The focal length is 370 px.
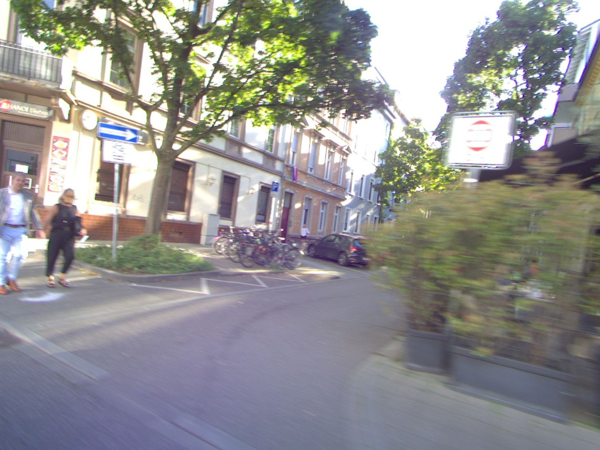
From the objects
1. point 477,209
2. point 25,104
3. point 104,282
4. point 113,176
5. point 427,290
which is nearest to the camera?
point 477,209

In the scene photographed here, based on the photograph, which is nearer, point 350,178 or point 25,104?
point 25,104

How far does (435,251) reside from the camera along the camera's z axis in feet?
14.5

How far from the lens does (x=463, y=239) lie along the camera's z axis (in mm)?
4266

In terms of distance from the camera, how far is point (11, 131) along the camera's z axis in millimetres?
11093

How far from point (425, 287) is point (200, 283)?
208 inches

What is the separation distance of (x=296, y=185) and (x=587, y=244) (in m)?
20.2

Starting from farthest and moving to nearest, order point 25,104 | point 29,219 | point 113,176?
point 113,176
point 25,104
point 29,219

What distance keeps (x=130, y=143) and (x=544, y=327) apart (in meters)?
7.78

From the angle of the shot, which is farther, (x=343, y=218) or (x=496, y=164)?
(x=343, y=218)

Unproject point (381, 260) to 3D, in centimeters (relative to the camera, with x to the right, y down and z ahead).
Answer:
(103, 43, 470)

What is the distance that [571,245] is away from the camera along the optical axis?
10.7 ft

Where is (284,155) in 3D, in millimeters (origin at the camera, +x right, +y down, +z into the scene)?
(-960, -3962, 22084)

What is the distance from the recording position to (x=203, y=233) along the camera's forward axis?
16.6 meters

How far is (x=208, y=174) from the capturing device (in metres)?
16.8

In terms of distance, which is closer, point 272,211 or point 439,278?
point 439,278

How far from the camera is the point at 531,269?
3.68 metres

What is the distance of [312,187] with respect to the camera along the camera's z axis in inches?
989

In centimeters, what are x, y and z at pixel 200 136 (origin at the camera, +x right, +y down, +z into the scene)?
(-279, -237, 1031)

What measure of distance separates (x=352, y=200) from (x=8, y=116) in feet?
81.7

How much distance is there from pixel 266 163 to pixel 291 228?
474 cm

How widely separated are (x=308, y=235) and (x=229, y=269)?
1352 cm

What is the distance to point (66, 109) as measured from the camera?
1110 centimetres
